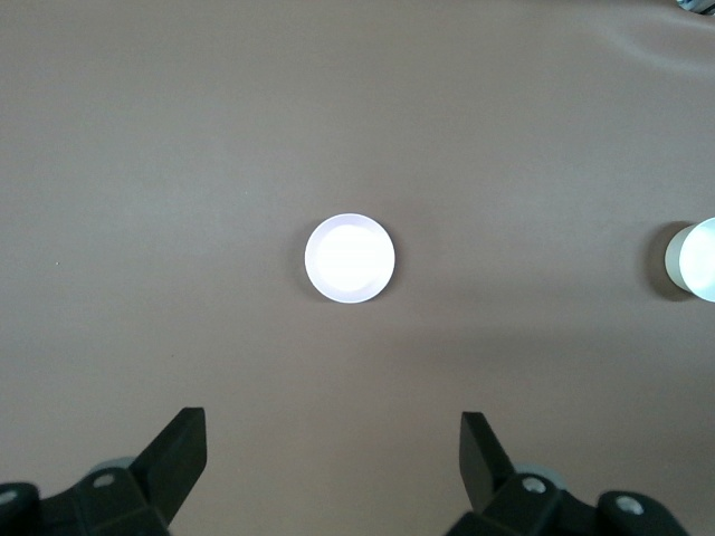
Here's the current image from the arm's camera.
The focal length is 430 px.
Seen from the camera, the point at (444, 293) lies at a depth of 0.629m.
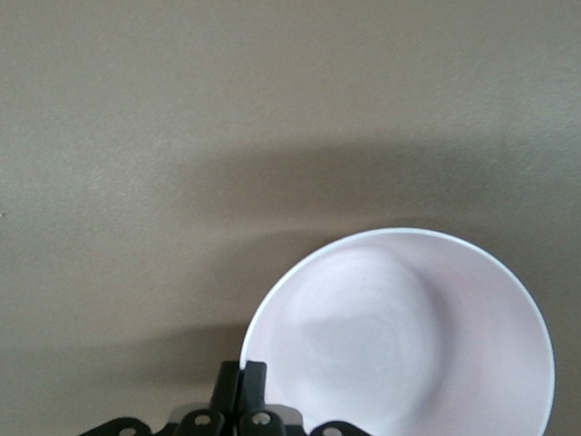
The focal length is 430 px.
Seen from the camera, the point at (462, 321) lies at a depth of 0.183m.
